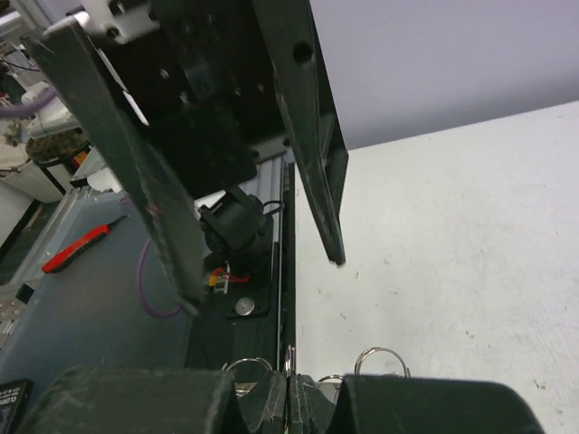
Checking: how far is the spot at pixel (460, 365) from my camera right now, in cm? It's roughly 39.7 cm from the lens.
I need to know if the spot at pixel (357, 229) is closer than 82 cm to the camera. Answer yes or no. yes
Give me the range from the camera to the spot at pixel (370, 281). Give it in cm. Close to 50.5 cm.
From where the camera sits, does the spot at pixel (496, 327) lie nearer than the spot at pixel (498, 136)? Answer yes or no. yes
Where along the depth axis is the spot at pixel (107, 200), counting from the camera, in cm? About 85.7 cm from the camera.
